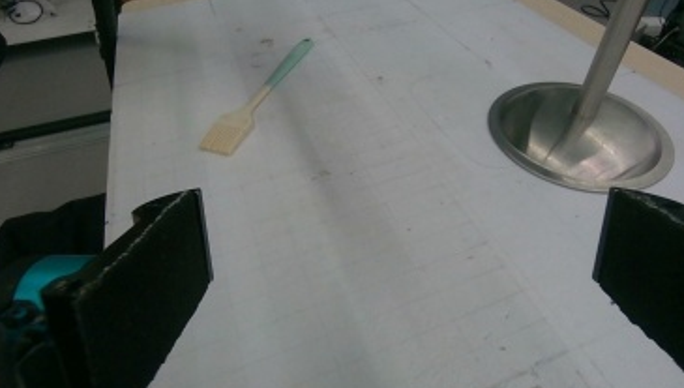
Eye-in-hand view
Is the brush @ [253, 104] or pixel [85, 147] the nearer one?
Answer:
The brush @ [253, 104] is nearer the lens.
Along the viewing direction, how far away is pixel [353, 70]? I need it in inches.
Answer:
It's roughly 16.8 in from the lens.
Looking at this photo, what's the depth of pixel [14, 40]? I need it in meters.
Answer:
1.774 m from the camera.
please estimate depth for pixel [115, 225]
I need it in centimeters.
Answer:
Its depth is about 29.7 cm.
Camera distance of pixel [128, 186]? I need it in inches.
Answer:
Estimated at 12.8 in.
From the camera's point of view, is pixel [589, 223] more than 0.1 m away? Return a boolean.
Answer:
true
